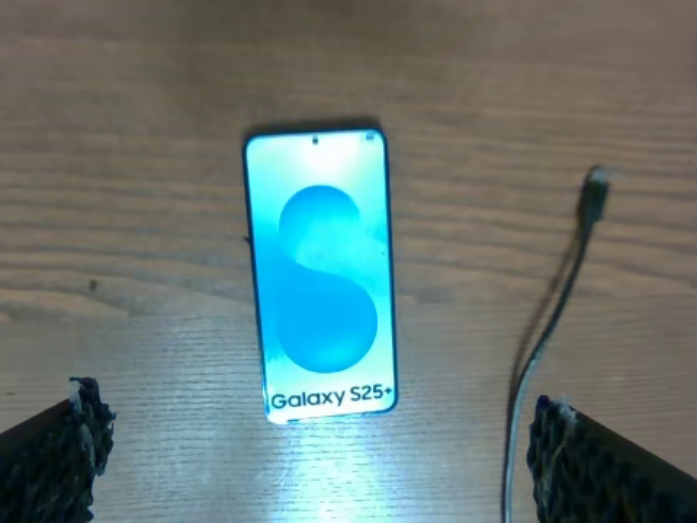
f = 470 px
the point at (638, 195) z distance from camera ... 284 millimeters.
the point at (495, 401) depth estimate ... 289 millimeters.
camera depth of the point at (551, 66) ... 264 millimeters.
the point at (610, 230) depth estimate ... 284 millimeters.
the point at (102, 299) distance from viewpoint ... 244 millimeters.
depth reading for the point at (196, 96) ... 237 millimeters.
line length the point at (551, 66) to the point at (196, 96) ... 192 millimeters.
